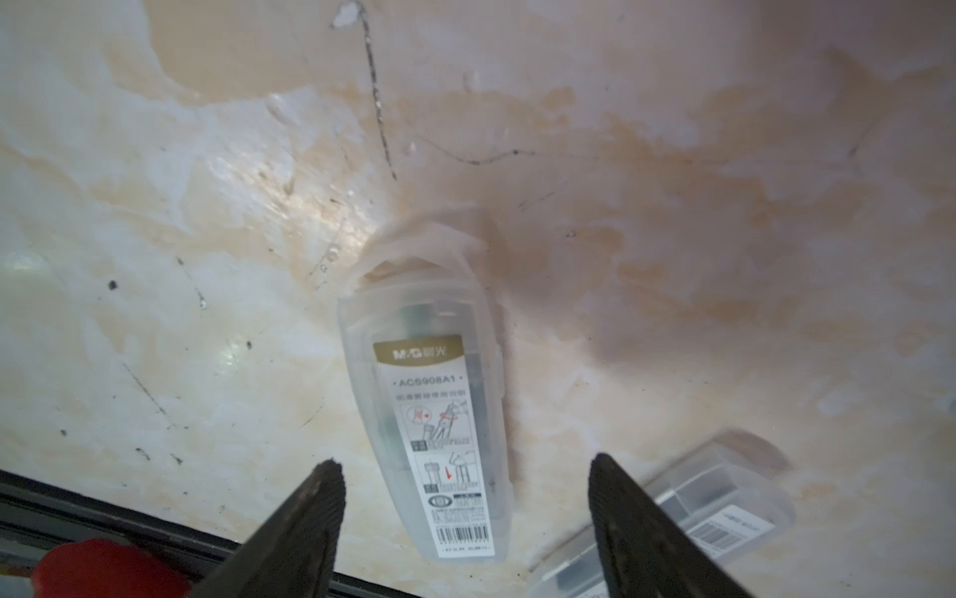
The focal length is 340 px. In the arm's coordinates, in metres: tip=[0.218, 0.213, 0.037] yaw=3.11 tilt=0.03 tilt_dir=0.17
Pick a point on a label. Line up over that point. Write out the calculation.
Label: at (438, 418)
Spot straight below the gripper: (470, 439)
Offset right in the image ≈ -0.009 m
Offset up in the image ≈ 0.009 m
Image right, in the arm's axes = (cos(yaw), sin(yaw)) = (cos(3.11), sin(3.11)) = (-1.000, 0.032)
Image up, in the arm's axes = (-sin(yaw), cos(yaw)) = (-0.032, -1.000)
Move = offset right × image right + offset up × image up = -0.009 × (-1.000, 0.032) + 0.009 × (-0.032, -1.000) = (0.009, -0.009) m
Target = tip + move = (0.218, 0.213) + (0.009, -0.009) = (0.227, 0.204) m
Length of the move = √(0.009² + (-0.009)²) = 0.013 m
Lined up to begin with (within 0.02 m)? 0.013 < 0.02, so yes
